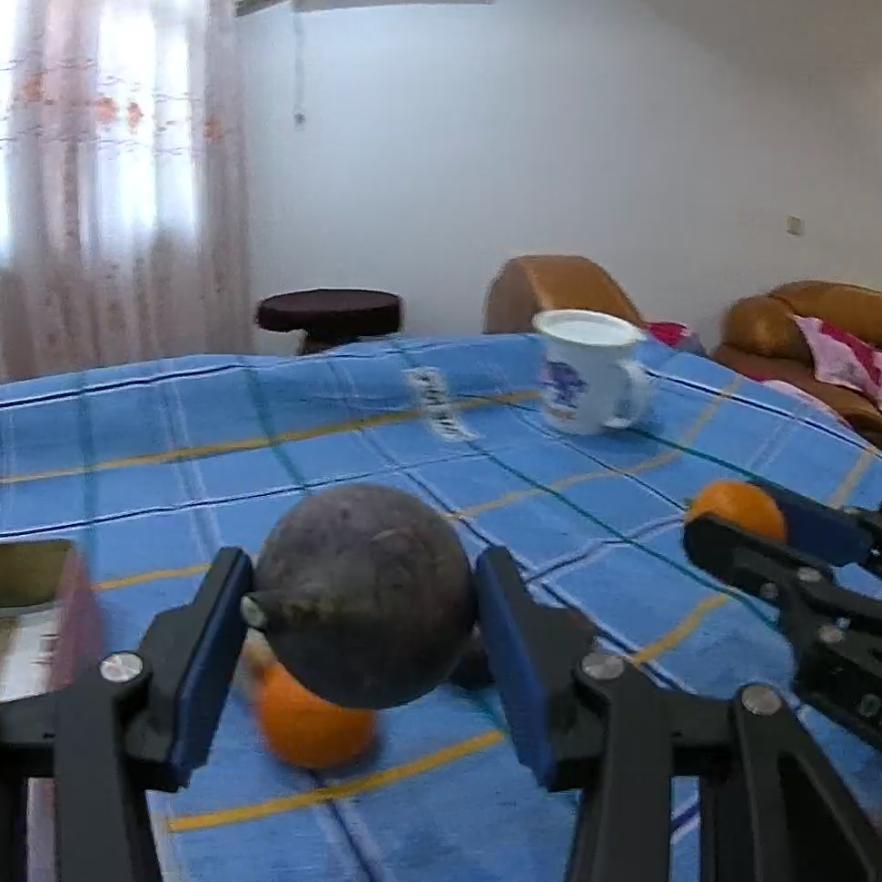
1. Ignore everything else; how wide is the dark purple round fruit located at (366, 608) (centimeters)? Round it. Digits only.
5
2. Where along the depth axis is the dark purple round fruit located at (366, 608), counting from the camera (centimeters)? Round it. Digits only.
10
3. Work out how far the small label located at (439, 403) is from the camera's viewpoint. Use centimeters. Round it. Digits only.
51
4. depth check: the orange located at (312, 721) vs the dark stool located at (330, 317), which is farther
dark stool
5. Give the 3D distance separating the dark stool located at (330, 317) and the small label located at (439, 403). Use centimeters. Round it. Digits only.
166
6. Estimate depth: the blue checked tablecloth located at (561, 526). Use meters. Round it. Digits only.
0.33
